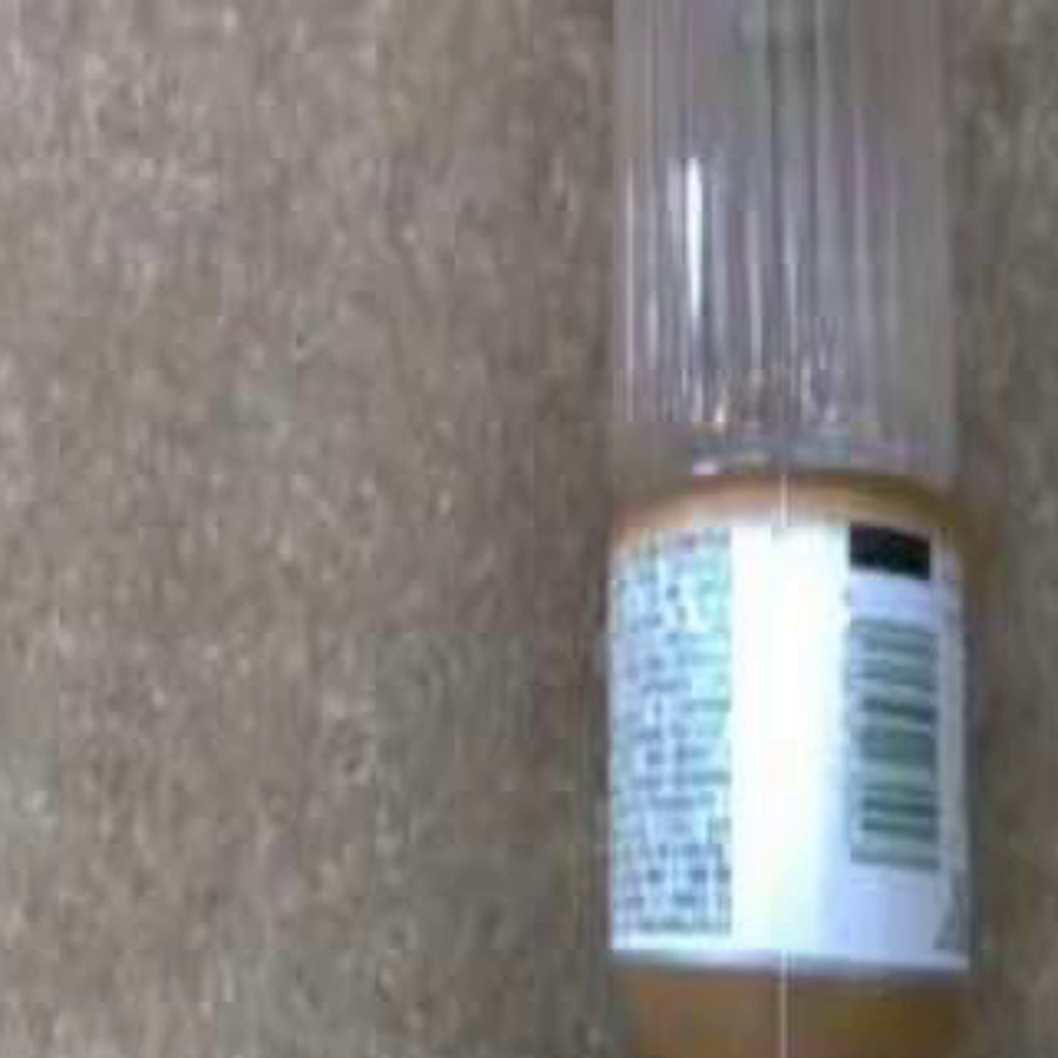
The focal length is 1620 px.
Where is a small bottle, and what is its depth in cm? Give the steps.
Position in the image: (789, 690)
Endpoints: (611, 621), (960, 621)
Size in pixels = 960 - 611 = 349 px
Actual size ~ 4.9 cm
Depth = focal length * actual size / size in pixels = 1620 * 4.9 / 349 = 22.7 cm
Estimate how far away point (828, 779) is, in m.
0.218
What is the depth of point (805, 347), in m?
0.233
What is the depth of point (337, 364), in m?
0.284
